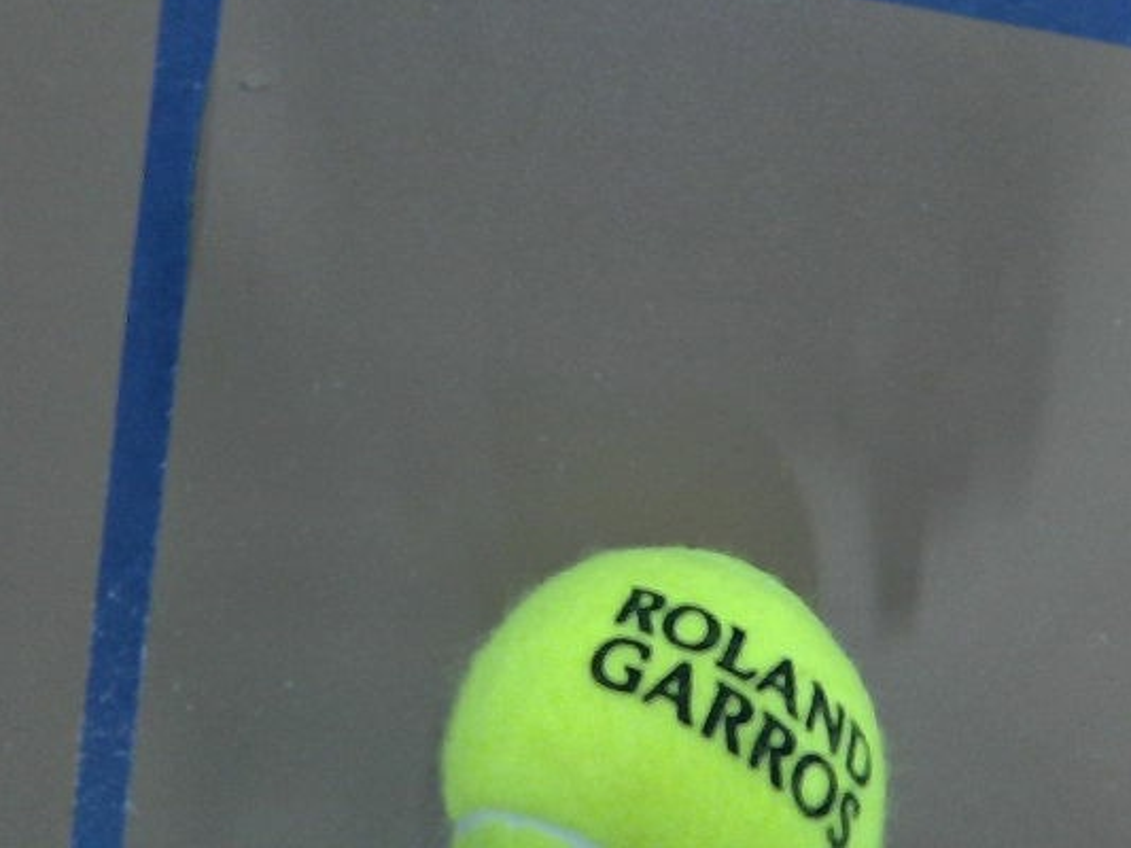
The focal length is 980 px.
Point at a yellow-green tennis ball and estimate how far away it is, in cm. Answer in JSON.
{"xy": [658, 700], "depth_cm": 13.0}
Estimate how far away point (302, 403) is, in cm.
18.0
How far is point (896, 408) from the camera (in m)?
0.186
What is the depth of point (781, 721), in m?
0.132
